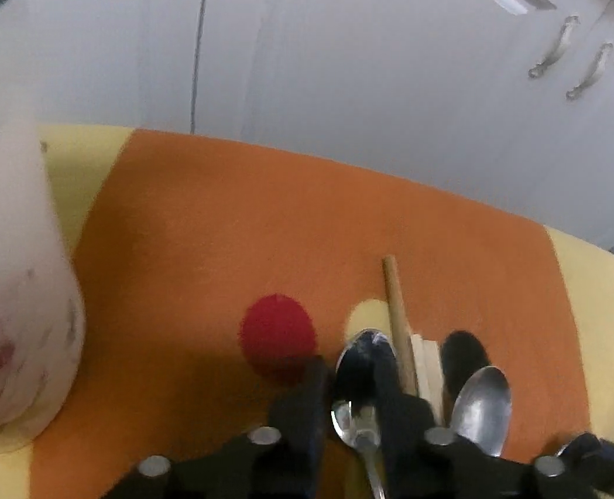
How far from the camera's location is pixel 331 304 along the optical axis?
14.3 centimetres

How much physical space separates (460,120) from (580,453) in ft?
1.449

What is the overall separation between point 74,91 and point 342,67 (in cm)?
40.6

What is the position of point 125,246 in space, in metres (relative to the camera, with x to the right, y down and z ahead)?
(-0.076, -0.003, 0.137)

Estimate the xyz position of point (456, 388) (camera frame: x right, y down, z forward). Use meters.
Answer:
(0.062, 0.057, 0.132)

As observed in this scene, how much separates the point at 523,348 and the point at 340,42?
381 millimetres

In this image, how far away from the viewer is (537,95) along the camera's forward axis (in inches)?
15.13

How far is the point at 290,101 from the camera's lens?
1.505 feet

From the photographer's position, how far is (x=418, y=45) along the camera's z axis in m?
0.368

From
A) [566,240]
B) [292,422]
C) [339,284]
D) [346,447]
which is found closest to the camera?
[292,422]

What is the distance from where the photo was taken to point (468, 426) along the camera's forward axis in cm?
11.0

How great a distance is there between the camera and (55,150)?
15.7 centimetres

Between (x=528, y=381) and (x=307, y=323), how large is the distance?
4.41 inches

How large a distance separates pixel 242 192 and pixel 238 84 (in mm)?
342

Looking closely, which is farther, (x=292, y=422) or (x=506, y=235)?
(x=506, y=235)

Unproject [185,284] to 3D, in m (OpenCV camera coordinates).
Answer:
(-0.048, 0.013, 0.134)

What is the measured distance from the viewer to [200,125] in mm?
499

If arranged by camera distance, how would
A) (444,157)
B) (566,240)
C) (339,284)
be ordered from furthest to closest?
(444,157) → (566,240) → (339,284)

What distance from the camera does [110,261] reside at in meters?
0.132

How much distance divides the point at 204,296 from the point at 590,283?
0.801 feet

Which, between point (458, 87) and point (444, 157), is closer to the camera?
point (458, 87)

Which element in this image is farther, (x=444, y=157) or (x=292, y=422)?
(x=444, y=157)

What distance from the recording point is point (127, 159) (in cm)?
16.3
